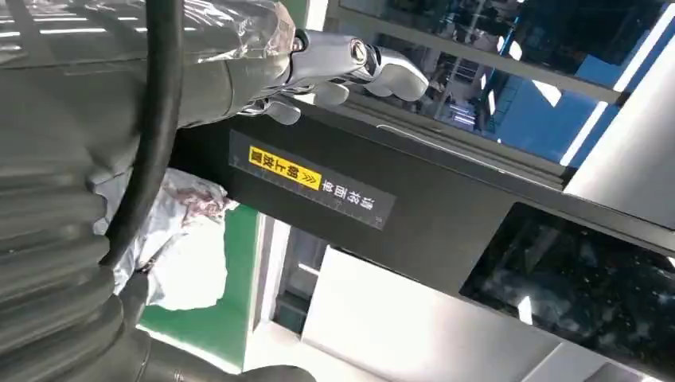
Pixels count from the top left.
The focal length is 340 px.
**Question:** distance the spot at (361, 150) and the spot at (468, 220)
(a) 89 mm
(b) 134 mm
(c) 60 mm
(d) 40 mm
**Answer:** (b)

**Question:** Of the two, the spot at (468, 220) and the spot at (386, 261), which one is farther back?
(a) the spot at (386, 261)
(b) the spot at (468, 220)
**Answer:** (a)

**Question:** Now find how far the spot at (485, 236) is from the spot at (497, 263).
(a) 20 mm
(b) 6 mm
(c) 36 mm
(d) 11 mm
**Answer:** (c)

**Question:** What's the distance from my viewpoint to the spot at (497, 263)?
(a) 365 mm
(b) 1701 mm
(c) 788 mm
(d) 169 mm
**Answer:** (a)

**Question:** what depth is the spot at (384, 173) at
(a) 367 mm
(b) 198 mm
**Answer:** (a)

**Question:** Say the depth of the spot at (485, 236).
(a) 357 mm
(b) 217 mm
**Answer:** (a)

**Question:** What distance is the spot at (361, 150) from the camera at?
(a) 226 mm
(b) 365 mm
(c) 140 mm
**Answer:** (b)

